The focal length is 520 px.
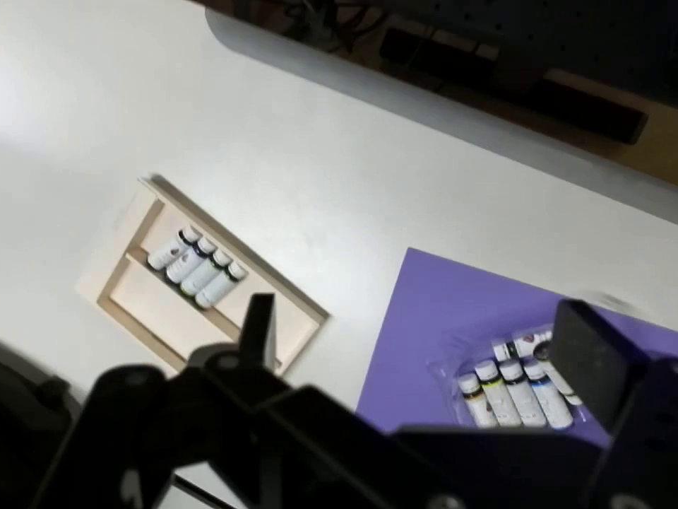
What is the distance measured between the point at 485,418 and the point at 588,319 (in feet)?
1.573

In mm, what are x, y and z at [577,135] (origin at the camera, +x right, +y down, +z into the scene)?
(537, -269, 1195)

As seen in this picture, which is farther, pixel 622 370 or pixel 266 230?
pixel 266 230

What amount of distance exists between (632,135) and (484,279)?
2.715ft

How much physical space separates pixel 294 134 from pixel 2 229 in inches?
17.10

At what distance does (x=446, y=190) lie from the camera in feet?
1.864

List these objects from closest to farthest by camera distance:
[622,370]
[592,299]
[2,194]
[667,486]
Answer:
1. [667,486]
2. [622,370]
3. [592,299]
4. [2,194]

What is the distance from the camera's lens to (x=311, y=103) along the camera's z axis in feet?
1.891

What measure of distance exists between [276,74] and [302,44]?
4.3 centimetres

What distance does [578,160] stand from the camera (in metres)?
0.538

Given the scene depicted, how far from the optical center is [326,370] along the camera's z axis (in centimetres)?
63.7

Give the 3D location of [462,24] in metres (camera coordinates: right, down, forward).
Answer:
(0.115, -0.215, 0.490)

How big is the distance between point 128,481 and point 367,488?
38 millimetres

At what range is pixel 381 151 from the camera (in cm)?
57.2

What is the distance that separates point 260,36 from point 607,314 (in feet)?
1.570

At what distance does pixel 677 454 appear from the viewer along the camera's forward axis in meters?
0.085

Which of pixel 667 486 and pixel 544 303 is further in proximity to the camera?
pixel 544 303

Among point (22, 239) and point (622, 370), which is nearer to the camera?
point (622, 370)

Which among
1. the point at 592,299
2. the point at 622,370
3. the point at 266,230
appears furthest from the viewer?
the point at 266,230

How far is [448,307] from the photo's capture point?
0.589 metres

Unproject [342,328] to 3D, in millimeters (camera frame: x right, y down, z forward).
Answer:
(3, 89, 621)

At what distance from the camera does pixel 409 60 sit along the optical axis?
4.002 ft

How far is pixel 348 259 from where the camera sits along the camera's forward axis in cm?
60.2
